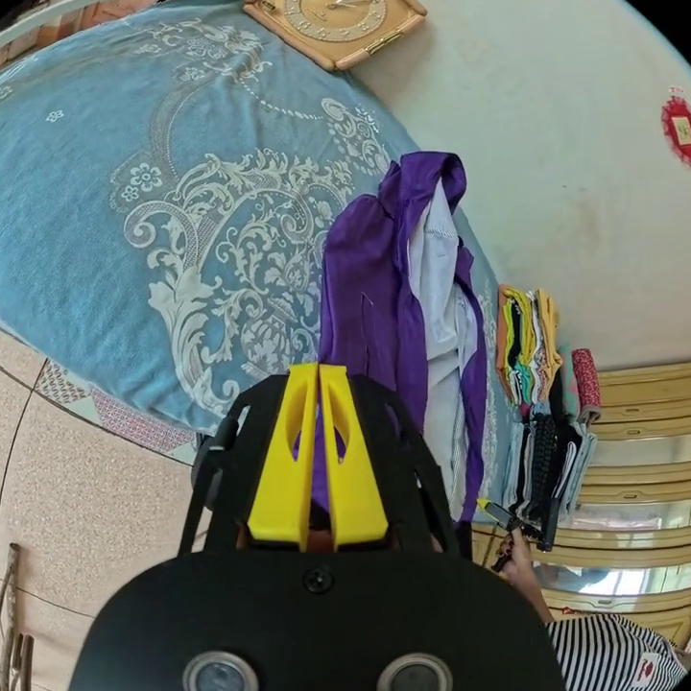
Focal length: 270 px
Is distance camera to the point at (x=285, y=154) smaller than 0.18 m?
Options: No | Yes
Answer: No
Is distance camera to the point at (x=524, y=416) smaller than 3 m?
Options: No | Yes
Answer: Yes
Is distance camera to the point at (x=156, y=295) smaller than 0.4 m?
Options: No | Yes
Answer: Yes
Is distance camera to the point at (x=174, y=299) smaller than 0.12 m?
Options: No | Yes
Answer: No
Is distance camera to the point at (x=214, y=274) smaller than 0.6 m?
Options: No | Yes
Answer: Yes
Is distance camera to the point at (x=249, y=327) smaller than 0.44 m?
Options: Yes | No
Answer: Yes
